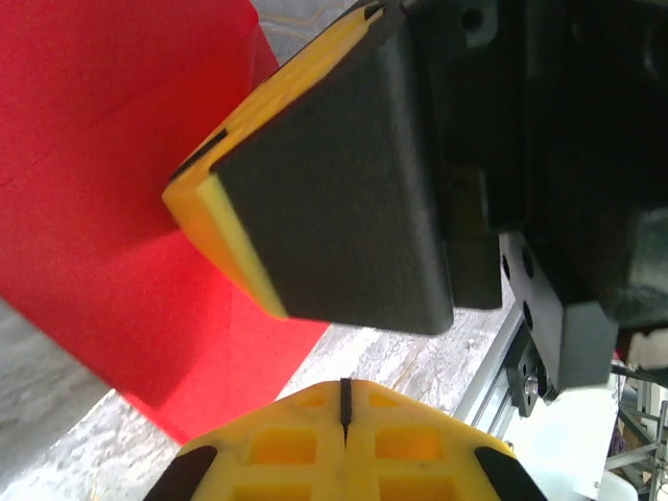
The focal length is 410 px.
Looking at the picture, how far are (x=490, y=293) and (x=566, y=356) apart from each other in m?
0.019

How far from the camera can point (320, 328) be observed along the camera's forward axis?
0.501 ft

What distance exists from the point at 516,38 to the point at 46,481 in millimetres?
126

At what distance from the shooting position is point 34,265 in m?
0.085

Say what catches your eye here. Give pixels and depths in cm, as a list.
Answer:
- rail [490, 377]: 28.5 cm
- sheet [95, 210]: 9.3 cm

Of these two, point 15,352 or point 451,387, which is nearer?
point 15,352

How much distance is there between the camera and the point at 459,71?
0.203 ft

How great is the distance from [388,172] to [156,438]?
0.096 metres

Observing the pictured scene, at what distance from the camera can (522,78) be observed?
60mm

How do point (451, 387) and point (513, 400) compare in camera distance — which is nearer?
point (451, 387)

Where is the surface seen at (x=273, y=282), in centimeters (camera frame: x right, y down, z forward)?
(-1.3, 0.6, 8.1)

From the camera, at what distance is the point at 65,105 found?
0.285 feet

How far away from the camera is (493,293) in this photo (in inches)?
3.33

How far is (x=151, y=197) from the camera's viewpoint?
10.2cm

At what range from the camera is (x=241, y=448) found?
0.204 feet

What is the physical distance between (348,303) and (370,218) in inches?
0.82

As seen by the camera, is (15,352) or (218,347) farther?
(218,347)

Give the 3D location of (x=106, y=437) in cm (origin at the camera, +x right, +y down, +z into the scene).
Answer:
(-5.7, 4.6, 9.9)
